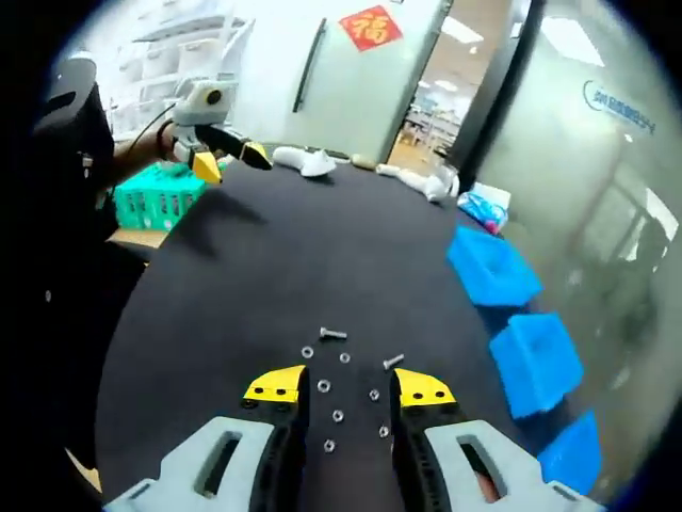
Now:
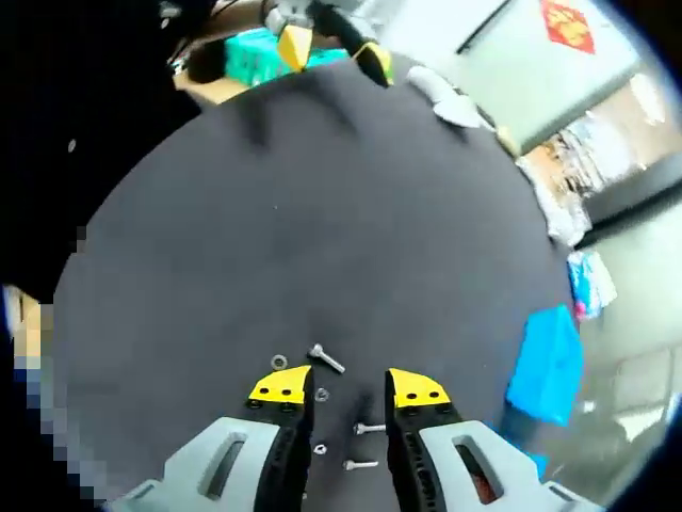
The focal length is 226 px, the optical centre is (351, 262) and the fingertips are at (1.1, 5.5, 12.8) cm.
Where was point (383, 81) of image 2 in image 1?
[267, 165]
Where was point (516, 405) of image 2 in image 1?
[485, 304]
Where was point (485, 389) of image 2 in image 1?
[454, 315]
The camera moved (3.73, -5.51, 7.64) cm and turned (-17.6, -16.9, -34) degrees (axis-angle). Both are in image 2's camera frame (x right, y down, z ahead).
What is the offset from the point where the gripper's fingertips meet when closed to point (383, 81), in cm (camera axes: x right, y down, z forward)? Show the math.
Match in image 1: (267, 165)
Lens distortion: too large to triangulate
Depth by eye ≈ 15.4 cm
Right of the camera ≈ 2.9 cm
Down from the camera ≈ -16.4 cm
From the fingertips = (right, down, depth) - fingertips = (2.9, -16.4, 15.4) - (1.1, 5.5, 12.8) = (1.8, -21.9, 2.6) cm
Would the fingertips close on that exact spot? no
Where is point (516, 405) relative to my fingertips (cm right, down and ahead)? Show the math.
Match in image 1: (485, 304)
Lens distortion: too large to triangulate
Depth by eye ≈ 16.3 cm
Right of the camera ≈ 18.5 cm
Down from the camera ≈ 16.0 cm
From the fingertips = (right, down, depth) - fingertips = (18.5, 16.0, 16.3) - (1.1, 5.5, 12.8) = (17.4, 10.5, 3.5) cm
Would the fingertips close on that exact spot? no
